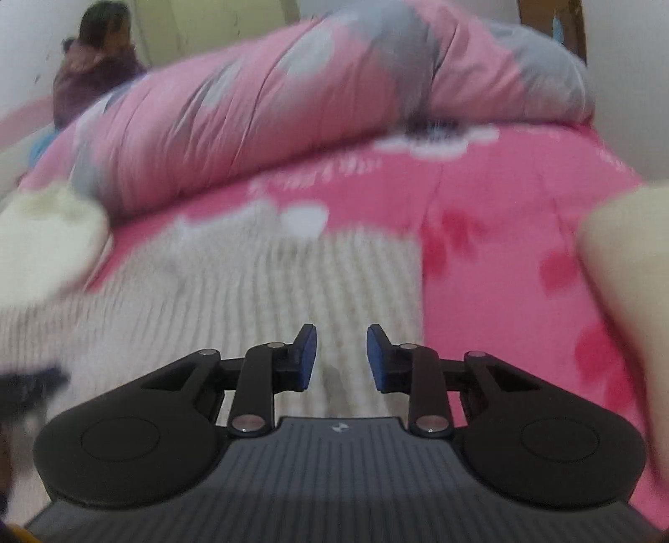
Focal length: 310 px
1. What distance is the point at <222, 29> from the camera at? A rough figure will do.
Approximately 152 centimeters
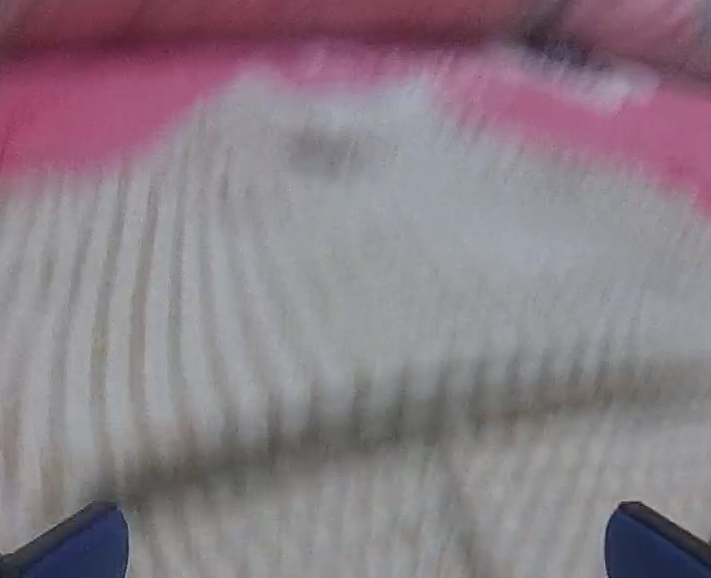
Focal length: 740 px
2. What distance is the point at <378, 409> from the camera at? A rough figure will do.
Approximately 23 centimeters
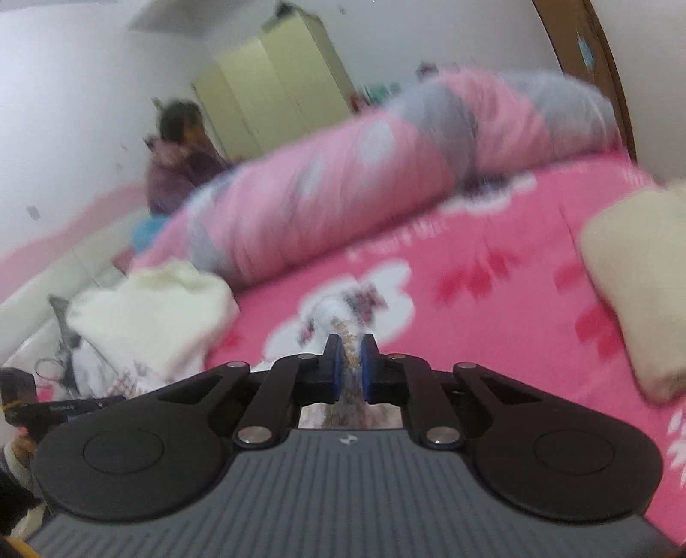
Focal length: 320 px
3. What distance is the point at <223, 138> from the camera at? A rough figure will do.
Approximately 233 centimeters
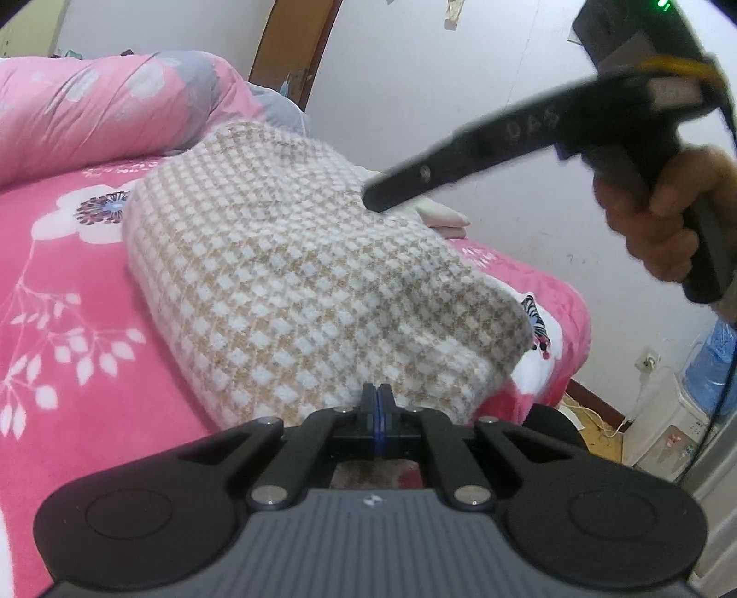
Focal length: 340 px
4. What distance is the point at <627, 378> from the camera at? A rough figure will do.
Approximately 113 centimeters
